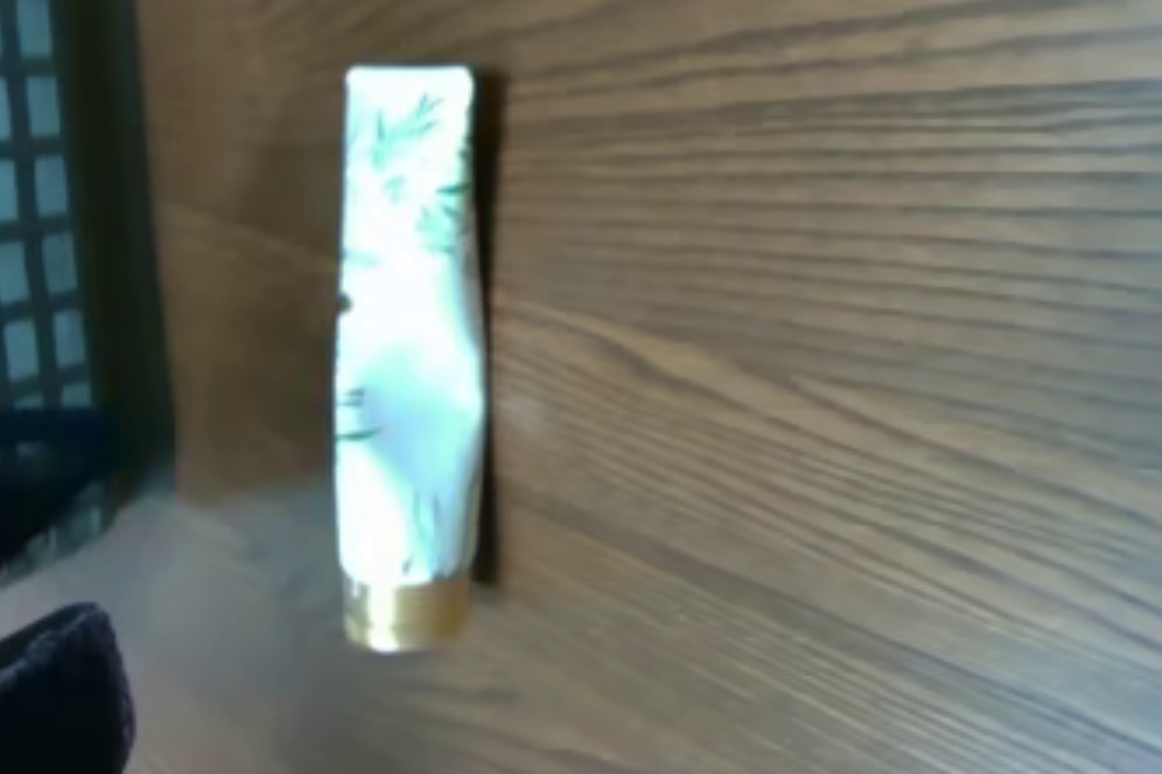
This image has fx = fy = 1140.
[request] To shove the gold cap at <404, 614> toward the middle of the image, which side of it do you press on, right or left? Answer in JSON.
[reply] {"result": "left"}
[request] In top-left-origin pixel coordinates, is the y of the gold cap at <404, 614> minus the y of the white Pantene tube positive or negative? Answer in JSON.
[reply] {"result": "positive"}
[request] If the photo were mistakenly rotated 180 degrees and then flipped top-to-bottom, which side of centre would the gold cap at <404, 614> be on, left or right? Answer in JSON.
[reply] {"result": "right"}
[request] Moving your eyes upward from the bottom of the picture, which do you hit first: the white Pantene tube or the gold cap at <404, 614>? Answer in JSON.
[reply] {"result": "the gold cap"}
